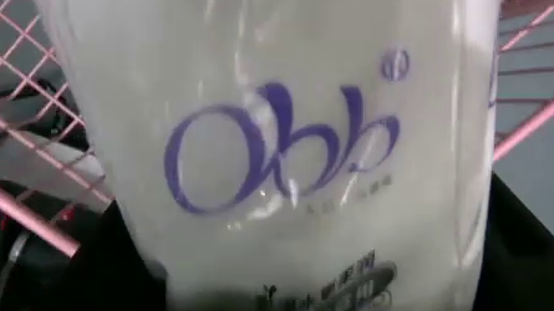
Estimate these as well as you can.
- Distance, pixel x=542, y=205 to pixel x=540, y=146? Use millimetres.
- 161 millimetres.
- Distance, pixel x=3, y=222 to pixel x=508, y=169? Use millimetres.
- 1102 millimetres.
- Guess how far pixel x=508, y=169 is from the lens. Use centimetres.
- 101.3 centimetres.
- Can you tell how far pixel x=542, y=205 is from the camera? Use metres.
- 1.055 metres.
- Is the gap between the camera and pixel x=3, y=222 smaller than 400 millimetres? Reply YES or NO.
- NO.
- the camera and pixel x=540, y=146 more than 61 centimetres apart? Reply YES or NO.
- YES.
